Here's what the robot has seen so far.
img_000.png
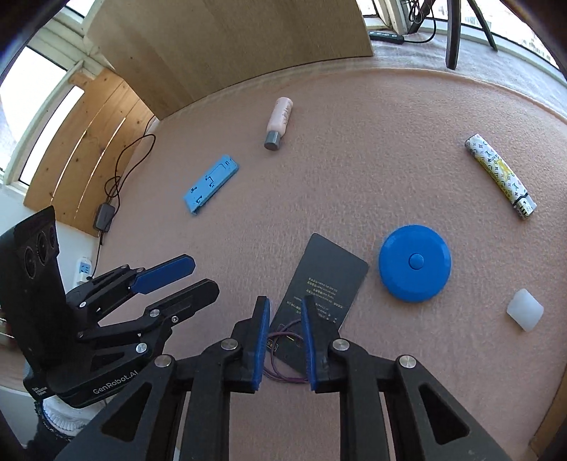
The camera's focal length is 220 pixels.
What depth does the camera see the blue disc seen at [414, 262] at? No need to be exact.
Roughly 12 cm from the viewpoint.
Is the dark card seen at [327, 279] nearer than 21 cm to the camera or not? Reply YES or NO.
YES.
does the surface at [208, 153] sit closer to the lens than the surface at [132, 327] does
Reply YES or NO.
NO.
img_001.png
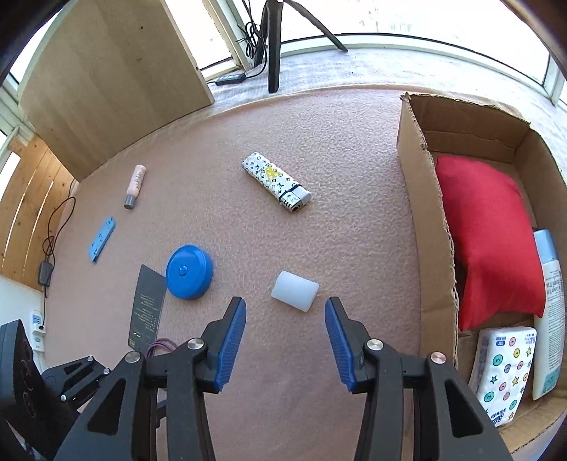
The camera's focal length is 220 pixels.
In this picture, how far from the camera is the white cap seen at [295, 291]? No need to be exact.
The camera is 16 cm from the white cap seen at [295, 291].
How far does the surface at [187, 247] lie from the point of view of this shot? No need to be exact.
Depth: 19 cm.
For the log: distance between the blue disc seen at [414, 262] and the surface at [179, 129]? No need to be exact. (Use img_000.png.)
Estimated: 45 cm.
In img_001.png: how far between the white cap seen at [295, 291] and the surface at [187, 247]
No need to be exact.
About 10 cm, straight-line.
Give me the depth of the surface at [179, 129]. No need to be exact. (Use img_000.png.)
About 36 cm from the camera.
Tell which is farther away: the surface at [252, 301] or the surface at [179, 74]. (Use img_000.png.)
the surface at [179, 74]
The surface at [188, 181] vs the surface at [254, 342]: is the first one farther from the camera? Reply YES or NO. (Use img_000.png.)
YES.
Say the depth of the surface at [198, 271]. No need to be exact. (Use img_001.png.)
Depth: 17 cm.
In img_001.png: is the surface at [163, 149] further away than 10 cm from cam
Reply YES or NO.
YES.
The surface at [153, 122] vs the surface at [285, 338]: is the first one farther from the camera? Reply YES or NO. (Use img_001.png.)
YES.
